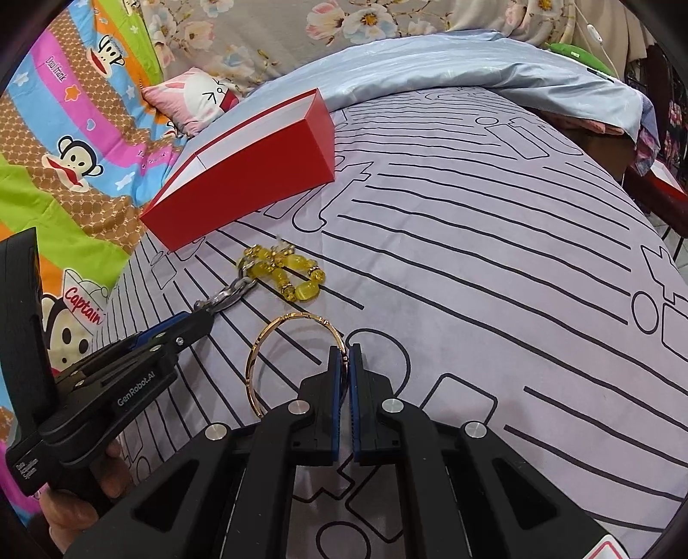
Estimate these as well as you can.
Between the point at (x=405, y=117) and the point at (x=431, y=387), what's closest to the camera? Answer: The point at (x=431, y=387).
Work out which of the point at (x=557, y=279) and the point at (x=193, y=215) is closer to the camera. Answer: The point at (x=557, y=279).
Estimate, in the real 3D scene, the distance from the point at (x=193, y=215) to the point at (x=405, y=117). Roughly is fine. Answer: 27 cm.
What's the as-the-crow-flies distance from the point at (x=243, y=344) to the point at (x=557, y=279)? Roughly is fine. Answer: 19 cm.
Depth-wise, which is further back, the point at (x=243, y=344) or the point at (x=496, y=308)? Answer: The point at (x=243, y=344).
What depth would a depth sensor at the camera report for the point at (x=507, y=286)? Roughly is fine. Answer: 12 cm.
